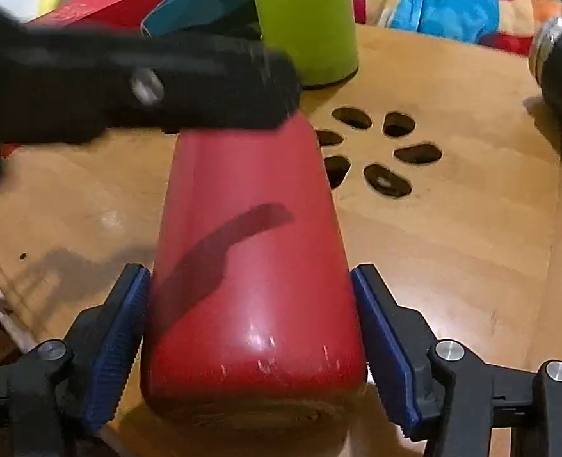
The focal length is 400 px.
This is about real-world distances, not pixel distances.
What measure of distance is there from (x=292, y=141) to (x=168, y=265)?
0.062 m

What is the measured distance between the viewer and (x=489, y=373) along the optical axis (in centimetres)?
7.2

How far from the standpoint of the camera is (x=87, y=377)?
0.069 metres

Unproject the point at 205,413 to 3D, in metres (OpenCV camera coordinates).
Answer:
(-0.017, 0.045, 0.088)

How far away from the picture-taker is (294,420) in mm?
102

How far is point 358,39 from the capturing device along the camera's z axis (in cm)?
29.2

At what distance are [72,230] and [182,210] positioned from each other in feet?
0.405

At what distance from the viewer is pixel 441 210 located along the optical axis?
0.564 ft

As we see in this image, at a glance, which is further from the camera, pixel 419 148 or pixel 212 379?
pixel 419 148

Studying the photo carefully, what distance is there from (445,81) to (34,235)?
280mm

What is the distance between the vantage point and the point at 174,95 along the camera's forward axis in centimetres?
6.0

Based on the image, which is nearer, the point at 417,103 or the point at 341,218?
the point at 341,218

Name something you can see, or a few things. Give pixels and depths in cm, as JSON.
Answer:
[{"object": "red cup", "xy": [252, 263], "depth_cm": 9.3}, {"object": "table", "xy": [479, 263], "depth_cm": 15.1}]

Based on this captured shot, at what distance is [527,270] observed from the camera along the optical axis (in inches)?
5.68

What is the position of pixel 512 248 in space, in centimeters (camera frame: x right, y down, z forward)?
(10.1, 1.2, 15.2)

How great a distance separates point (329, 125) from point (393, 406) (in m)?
0.176

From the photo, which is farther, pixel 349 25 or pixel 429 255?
pixel 349 25

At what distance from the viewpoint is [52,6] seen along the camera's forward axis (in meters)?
1.006
